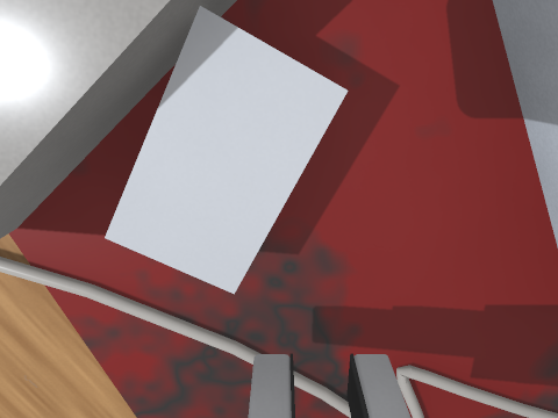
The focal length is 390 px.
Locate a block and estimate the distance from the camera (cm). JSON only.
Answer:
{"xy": [222, 153], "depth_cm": 7.5}

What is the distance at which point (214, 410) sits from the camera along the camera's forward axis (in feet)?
0.41

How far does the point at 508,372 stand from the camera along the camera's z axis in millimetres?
121

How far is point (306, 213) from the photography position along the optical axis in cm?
10.3

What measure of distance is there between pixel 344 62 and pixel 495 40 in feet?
0.11

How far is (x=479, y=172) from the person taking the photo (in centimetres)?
9.9

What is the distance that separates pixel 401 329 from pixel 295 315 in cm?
3.2

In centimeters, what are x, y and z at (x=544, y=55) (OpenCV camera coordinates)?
(5.2, -3.0, 7.5)

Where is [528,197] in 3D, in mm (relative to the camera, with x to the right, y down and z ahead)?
(65, -3, 101)

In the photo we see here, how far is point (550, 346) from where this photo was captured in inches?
4.63

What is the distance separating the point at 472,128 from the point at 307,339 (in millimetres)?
74

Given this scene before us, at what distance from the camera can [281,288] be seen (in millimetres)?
111

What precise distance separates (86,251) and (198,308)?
3.4 cm

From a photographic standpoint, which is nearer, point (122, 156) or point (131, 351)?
point (122, 156)

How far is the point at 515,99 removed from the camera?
0.303 feet

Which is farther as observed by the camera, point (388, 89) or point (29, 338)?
point (29, 338)

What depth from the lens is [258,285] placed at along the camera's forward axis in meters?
0.11
